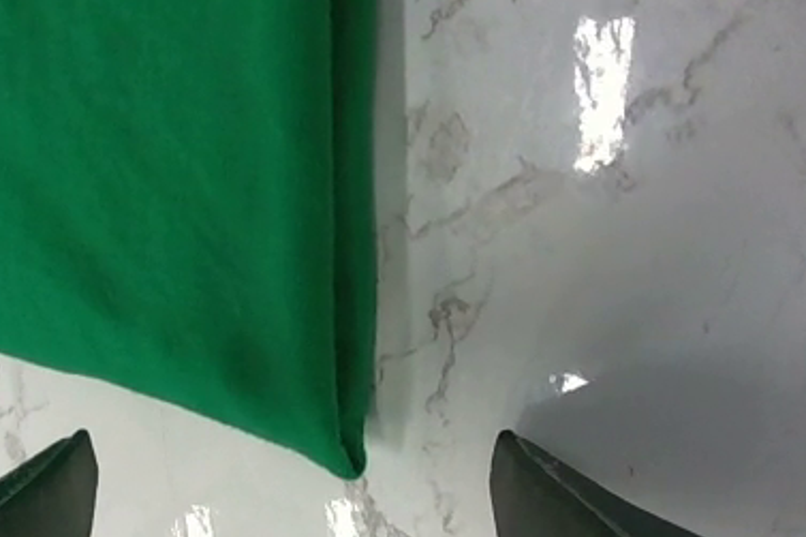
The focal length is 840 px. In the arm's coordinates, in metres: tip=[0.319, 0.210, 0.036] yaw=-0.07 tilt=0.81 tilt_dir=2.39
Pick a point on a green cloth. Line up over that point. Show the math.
Green cloth: pixel (67, 56)
Spot straight below the gripper: (332, 434)
Error right in the image ≈ -0.064 m
Error up in the image ≈ 0.066 m
Image right, in the arm's axes = (cos(yaw), sin(yaw)) = (cos(-0.07), sin(-0.07)) = (0.998, -0.070)
Image up, in the arm's axes = (-sin(yaw), cos(yaw)) = (0.070, 0.998)
Move = error right × image right + error up × image up = -0.064 × (0.998, -0.070) + 0.066 × (0.070, 0.998) = (-0.059, 0.070) m
Goal = tip + move = (0.319, 0.210) + (-0.059, 0.070) = (0.260, 0.280) m
Distance to move = √((-0.059)² + 0.070²) = 0.092 m
Lined up before the move (within 0.02 m)? 0.092 ≥ 0.02, so no
